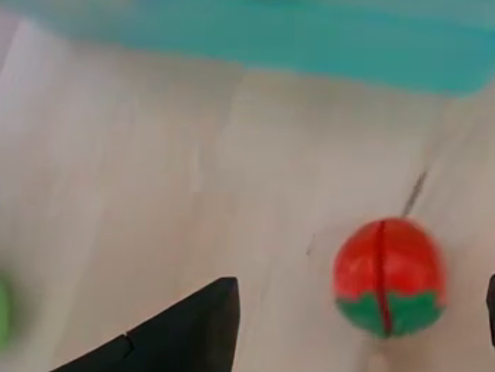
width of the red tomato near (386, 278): 39 mm
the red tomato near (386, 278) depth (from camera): 154 mm
